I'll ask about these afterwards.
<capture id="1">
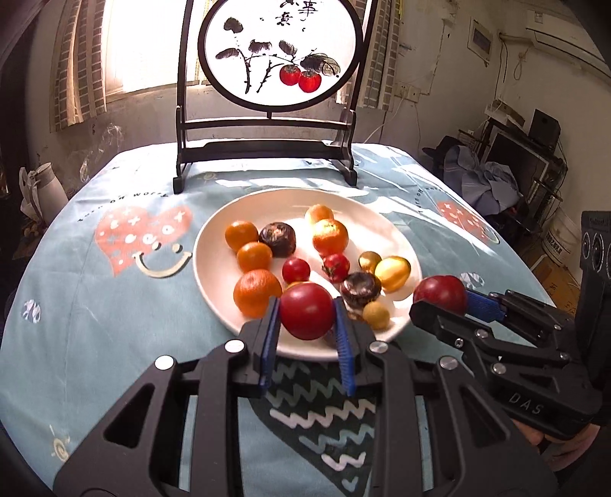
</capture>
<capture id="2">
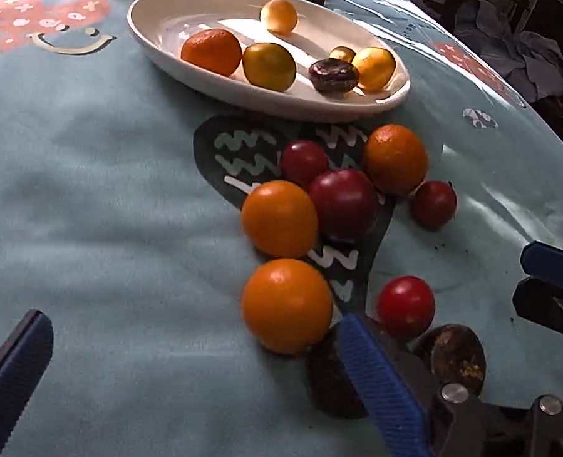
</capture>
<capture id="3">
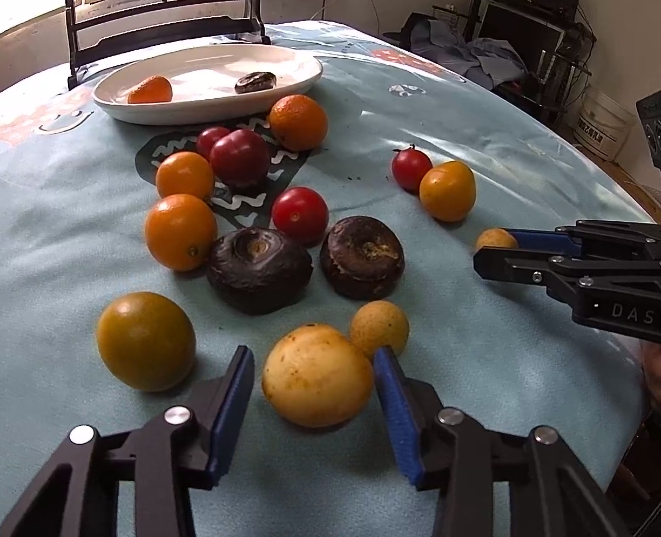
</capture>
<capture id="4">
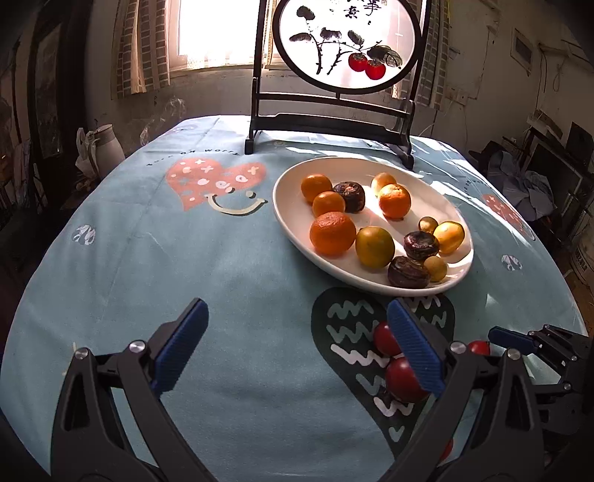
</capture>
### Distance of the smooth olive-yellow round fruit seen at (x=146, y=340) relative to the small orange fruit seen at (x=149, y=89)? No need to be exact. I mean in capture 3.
Roughly 25 cm.

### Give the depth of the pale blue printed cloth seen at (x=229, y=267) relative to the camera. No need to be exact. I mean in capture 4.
It's roughly 21 cm from the lens.

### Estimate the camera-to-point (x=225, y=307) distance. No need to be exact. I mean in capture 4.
18 cm, roughly.

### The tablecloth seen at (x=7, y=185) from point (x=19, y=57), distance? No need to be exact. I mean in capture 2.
Estimated: 15 cm.

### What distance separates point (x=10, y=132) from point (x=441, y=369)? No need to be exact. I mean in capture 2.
approx 27 cm

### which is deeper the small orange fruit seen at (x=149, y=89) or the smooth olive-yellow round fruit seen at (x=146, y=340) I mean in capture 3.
The small orange fruit, I'd say.

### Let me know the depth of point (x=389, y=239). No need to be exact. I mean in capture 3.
Maybe 16 cm.

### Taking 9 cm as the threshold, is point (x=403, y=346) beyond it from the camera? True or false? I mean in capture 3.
true

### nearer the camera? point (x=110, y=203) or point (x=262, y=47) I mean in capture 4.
Point (x=110, y=203) is nearer.

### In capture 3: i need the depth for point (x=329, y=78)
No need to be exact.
Roughly 38 cm from the viewpoint.

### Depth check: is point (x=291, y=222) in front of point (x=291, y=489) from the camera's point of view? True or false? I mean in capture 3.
false

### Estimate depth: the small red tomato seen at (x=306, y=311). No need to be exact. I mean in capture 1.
Depth: 10 cm.

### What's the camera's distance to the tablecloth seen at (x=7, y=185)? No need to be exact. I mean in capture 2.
It's 17 cm away.

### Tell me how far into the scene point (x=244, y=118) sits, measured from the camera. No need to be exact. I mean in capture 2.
I'd estimate 26 cm.

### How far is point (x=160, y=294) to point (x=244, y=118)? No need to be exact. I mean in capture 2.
About 15 cm apart.

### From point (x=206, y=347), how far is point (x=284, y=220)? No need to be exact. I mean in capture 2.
Around 7 cm, point to point.

